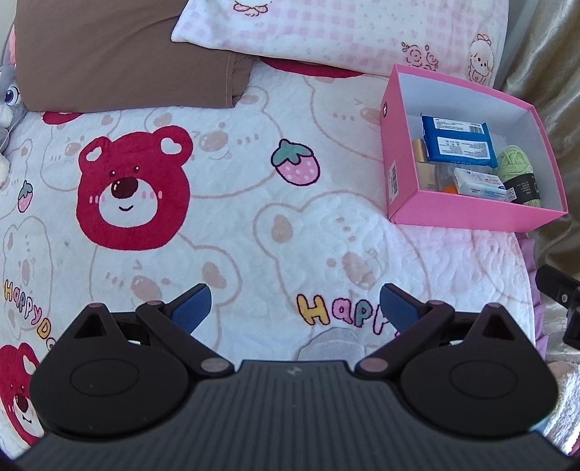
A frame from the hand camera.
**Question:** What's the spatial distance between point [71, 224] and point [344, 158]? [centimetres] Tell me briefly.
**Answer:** From point [71, 224] to point [344, 158] it is 46.7 cm.

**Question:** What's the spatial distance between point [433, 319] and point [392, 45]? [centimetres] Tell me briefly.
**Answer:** From point [433, 319] to point [392, 45] it is 48.4 cm.

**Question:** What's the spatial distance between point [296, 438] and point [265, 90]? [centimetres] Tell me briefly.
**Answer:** From point [296, 438] to point [265, 90] it is 47.5 cm.

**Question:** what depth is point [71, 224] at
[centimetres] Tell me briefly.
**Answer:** From where the picture was taken, point [71, 224] is about 34.8 cm away.

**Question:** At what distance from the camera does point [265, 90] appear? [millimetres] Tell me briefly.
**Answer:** The camera sees point [265, 90] at a depth of 427 mm.

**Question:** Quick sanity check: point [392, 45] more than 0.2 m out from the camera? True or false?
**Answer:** True

